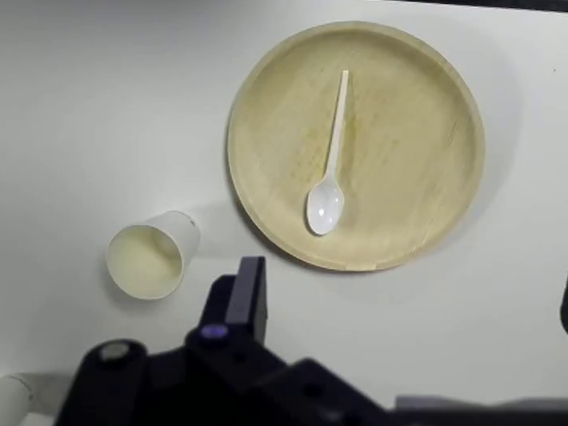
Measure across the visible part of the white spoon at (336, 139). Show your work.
Real size ≈ 15.1 cm
Opposite edges: (318, 235), (347, 88)
Apparent size = √((347 − 318)² + (235 − 88)²) = 150 px
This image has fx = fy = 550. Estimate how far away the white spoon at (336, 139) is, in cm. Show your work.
Distance = focal length × real size / apparent size = 550 × 15.1 / 150 = 55.4 cm
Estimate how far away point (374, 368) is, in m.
0.624
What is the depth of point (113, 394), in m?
0.096
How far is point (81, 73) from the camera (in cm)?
57.2
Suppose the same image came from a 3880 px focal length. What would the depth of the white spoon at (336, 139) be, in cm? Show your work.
Distance = focal length × real size / apparent size = 3880 × 15.1 / 150 = 390.6 cm
